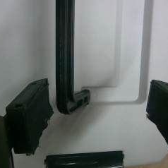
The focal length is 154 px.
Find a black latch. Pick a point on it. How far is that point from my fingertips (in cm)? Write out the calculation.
Where the fingertips would meet: pixel (97, 94), depth: about 11.4 cm
Black latch: pixel (83, 160), depth: about 13.4 cm
Forward = object depth - fingertip depth = 13.4 - 11.4 = 2.0 cm
Right of the fingertips: about -1.1 cm
Down from the fingertips: about 5.9 cm
Total distance = sqrt(forward^2 + right^2 + down^2) = sqrt(2.0^2 + (-1.1)^2 + 5.9^2) = 6.3 cm
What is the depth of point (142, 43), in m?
0.14
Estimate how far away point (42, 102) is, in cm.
8.5
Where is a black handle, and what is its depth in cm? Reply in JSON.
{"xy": [65, 60], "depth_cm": 8.1}
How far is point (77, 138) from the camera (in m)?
0.14
